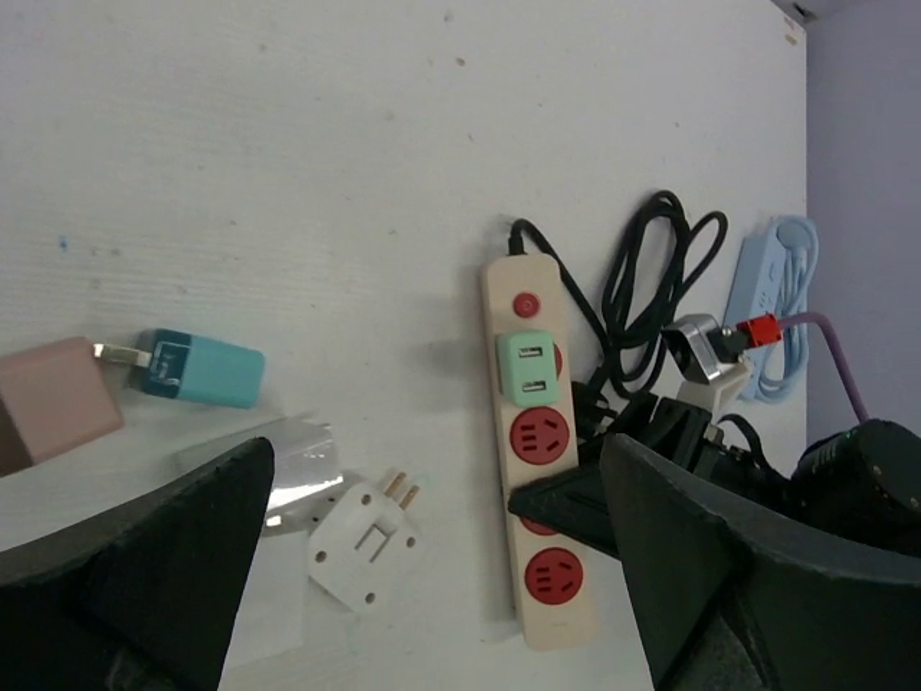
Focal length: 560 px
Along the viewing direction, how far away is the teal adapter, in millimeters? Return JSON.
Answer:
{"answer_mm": 227}
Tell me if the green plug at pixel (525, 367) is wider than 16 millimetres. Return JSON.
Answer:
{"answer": true}
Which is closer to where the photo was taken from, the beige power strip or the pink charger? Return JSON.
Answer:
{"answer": "pink charger"}
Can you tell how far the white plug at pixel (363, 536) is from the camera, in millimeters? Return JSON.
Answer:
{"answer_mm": 302}
